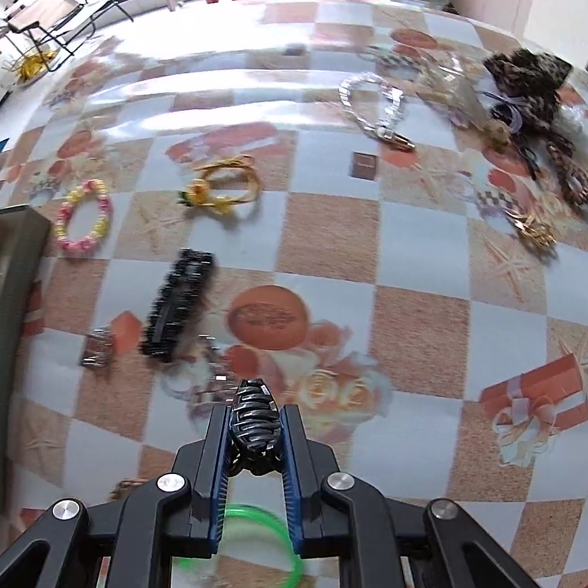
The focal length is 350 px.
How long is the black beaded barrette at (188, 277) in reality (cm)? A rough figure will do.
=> 8 cm
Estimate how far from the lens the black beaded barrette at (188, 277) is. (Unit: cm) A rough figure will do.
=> 23 cm
